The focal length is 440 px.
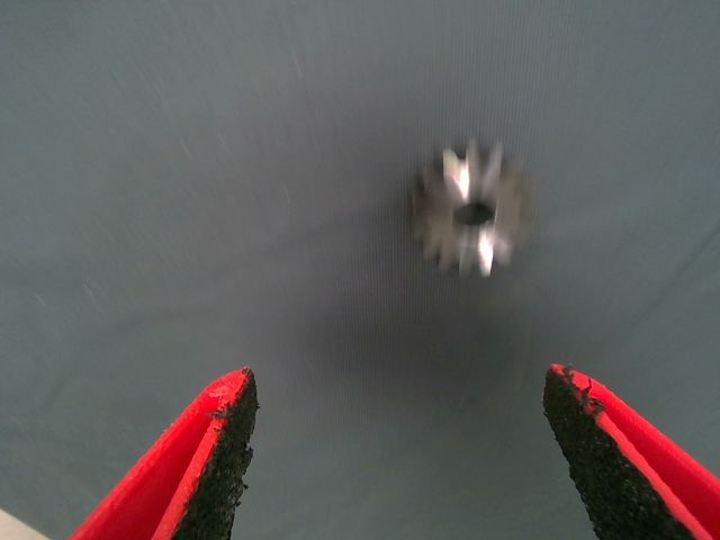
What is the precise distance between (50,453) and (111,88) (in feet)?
0.658

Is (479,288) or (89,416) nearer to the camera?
(479,288)

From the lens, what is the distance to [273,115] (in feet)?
0.519

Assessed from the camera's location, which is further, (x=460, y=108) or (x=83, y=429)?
(x=83, y=429)

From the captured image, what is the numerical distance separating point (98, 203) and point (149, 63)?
0.194 ft

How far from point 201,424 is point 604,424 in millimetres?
70

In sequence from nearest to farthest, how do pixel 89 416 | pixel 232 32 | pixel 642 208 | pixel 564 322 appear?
1. pixel 232 32
2. pixel 642 208
3. pixel 564 322
4. pixel 89 416

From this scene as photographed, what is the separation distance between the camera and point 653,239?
0.177 meters

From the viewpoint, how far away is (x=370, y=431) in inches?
8.74

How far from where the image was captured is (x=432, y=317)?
193 millimetres

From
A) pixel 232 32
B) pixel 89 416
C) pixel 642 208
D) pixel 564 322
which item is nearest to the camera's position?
pixel 232 32

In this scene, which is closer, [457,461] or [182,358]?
[182,358]

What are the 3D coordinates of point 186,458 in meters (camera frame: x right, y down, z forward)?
(-0.029, 0.030, 0.071)

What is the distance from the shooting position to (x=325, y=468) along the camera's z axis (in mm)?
236

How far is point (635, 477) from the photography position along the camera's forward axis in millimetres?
67

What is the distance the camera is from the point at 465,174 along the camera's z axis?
16.6 cm

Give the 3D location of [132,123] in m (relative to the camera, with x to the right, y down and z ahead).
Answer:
(-0.086, -0.058, 0.160)

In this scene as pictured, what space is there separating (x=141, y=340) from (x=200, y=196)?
0.079 m

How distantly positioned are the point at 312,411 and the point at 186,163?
0.426ft

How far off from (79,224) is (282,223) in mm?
84

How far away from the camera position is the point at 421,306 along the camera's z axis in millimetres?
191

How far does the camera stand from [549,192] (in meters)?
0.169

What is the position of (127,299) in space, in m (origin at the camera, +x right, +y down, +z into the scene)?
(-0.105, 0.010, 0.192)
